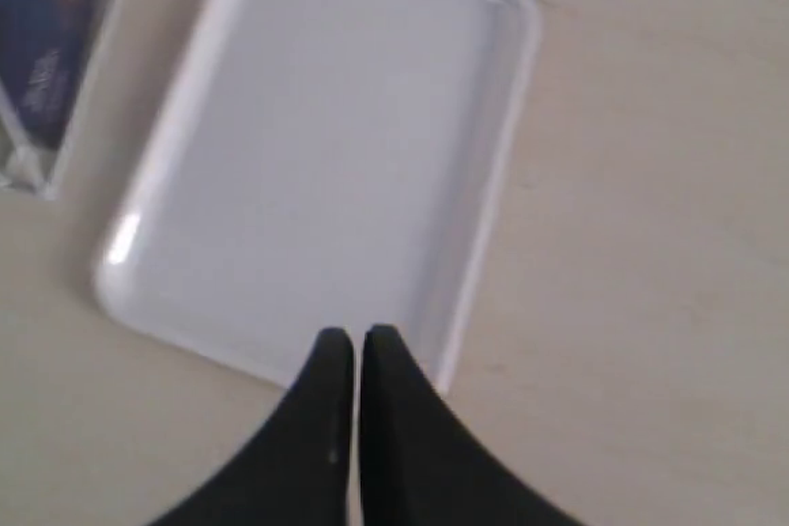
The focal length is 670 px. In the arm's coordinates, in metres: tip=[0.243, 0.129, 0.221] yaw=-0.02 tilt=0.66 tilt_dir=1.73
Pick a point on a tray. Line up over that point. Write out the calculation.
Tray: at (325, 144)
Spot straight below the gripper: (416, 393)
Gap right in the image: about -0.050 m
Gap up in the image: about 0.137 m
Image right, in the arm's axes = (cos(yaw), sin(yaw)) = (cos(-0.02), sin(-0.02)) = (1.000, -0.020)
Image up, in the arm's axes = (-sin(yaw), cos(yaw)) = (0.020, 1.000)
Move = gap right * image right + gap up * image up = -0.050 * (1.000, -0.020) + 0.137 * (0.020, 1.000) = (-0.047, 0.138) m
Goal = tip + move = (0.243, 0.129) + (-0.047, 0.138) = (0.196, 0.267) m
Distance to move = sqrt((-0.047)^2 + 0.138^2) = 0.146 m
Lined up before the move (within 0.02 m)? 0.146 >= 0.02, so no
